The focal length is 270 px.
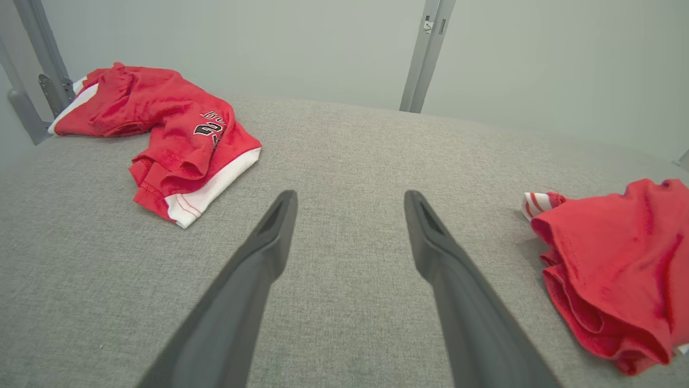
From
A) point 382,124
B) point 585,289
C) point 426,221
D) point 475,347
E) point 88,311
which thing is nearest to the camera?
point 475,347

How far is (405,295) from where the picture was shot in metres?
0.197

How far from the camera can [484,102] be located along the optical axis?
0.777 metres

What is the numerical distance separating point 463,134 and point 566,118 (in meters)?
0.651

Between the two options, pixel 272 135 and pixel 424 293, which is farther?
pixel 272 135

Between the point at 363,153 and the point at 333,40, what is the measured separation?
0.496 m

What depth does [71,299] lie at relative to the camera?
16.5 cm

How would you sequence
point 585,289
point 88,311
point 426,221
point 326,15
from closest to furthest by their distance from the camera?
point 426,221
point 88,311
point 585,289
point 326,15

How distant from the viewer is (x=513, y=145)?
40.6cm

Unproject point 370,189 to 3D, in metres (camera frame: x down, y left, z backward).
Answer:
(-0.005, -0.026, -0.272)

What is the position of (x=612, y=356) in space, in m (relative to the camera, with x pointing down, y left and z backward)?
(0.106, -0.174, -0.167)

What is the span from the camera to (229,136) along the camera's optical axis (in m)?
0.283

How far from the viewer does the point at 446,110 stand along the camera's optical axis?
0.798 metres

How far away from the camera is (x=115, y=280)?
0.177 m

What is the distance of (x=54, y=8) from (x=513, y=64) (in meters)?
1.222

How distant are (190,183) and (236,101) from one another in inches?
8.97

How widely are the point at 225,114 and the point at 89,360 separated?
0.863 ft

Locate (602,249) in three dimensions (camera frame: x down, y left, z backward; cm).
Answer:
(4.4, -20.5, -20.8)

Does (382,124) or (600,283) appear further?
(382,124)

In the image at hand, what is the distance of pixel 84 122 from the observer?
29.6cm

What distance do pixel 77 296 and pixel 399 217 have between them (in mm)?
243

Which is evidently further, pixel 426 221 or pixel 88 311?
pixel 88 311

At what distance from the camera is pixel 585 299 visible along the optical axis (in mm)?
185
